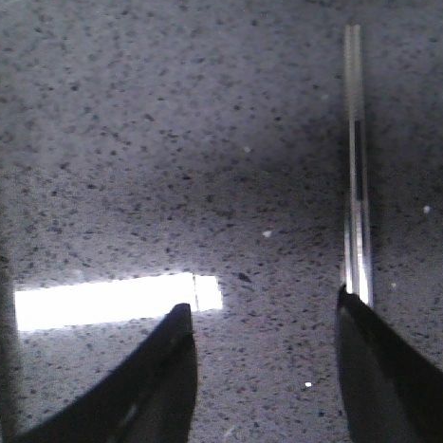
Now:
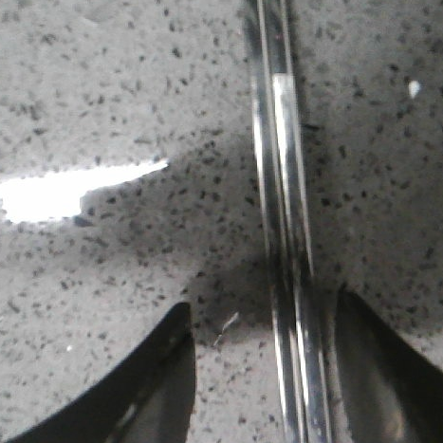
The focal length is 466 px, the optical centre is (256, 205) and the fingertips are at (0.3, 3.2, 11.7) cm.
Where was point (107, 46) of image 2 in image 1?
[272, 183]
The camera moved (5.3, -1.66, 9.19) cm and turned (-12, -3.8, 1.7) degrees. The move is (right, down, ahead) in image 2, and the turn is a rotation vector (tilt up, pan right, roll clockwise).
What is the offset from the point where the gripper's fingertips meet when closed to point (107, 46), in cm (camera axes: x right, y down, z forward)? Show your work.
Same point in image 1: (272, 183)
Lens distortion: small
Corrected for the turn = (272, 183) rotated by (12, 3.8, -1.7) degrees = (302, 81)
Parallax in x = 302 − 107 = 195 px
Pixels from centre = 302 − 256 = 46 px
Depth = (focal length × move right − pixels from centre × move ahead) / parallax = (466 × 5.3 − 46 × 9.19) / 195 = (2469.8 − 422.74) / 195 = 2047.06 / 195 = 10.5 cm
Right of the camera = (x − centre x) × depth / focal length = (107 − 256) × 10.5 / 466 = -3.4 cm
Down from the camera = (y − centre y) × depth / focal length = (46 − 205) × 10.5 / 466 = -3.6 cm
From the fingertips = (right, down, depth) − fingertips = (-3.4, -3.6, 10.5) − (0.3, 3.2, 11.7) = (-3.7, -6.8, -1.2) cm
Is that point where the fingertips would close? no
